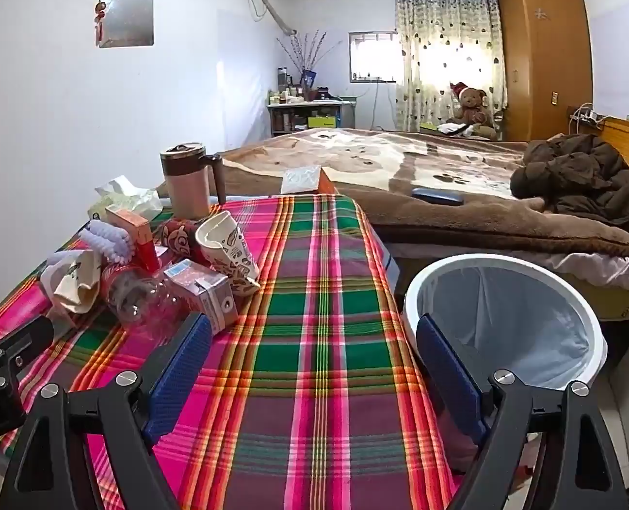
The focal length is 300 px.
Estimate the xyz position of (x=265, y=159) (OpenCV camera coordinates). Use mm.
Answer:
(-187, -359, 1081)

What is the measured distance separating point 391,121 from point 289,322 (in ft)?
8.826

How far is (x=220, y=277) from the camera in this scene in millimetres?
258

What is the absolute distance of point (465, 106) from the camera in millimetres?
2115

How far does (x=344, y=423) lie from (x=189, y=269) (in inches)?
7.73

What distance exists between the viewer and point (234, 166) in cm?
96.5

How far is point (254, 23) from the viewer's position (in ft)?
6.359

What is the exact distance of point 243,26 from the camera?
1835mm

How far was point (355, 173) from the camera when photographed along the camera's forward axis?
0.957 metres

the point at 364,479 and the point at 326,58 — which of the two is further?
the point at 326,58

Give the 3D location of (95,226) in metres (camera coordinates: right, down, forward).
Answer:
(-0.266, -0.031, 0.292)

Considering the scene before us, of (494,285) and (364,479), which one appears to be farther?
(494,285)

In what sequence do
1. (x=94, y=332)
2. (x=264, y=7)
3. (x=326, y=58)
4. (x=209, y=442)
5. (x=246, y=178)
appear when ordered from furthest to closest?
(x=326, y=58) > (x=264, y=7) > (x=246, y=178) > (x=94, y=332) > (x=209, y=442)

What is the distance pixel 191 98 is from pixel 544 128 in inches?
91.94

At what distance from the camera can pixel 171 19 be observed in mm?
1230

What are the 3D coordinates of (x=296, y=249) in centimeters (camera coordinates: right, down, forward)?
(-2.4, -0.8, 40.3)

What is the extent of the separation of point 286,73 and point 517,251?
8.902ft

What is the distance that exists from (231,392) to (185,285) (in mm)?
102

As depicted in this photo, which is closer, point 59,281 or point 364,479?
point 364,479

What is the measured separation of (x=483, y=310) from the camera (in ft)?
1.235

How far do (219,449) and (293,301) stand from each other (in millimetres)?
172

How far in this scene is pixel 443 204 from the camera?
2.368 feet

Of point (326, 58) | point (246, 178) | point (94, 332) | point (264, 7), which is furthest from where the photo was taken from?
point (326, 58)
